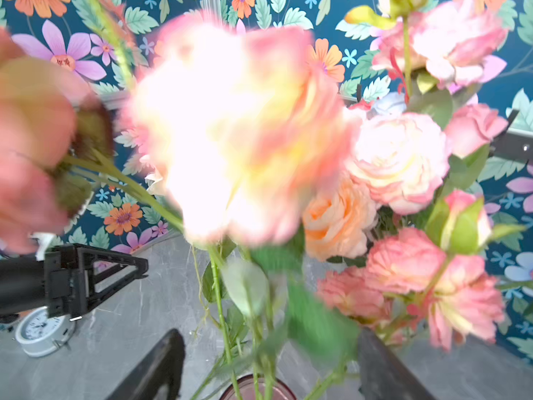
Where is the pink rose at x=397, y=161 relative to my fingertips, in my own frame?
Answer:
9.6 cm right, then 3.4 cm up, then 10.9 cm forward
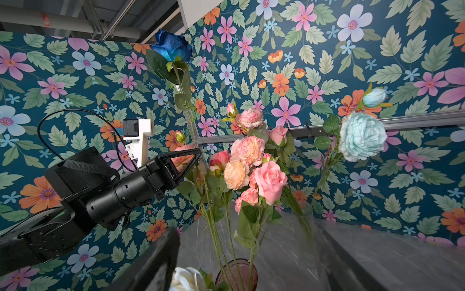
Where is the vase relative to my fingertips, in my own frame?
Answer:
0.9 cm right, then 34.6 cm down, then 16.2 cm forward
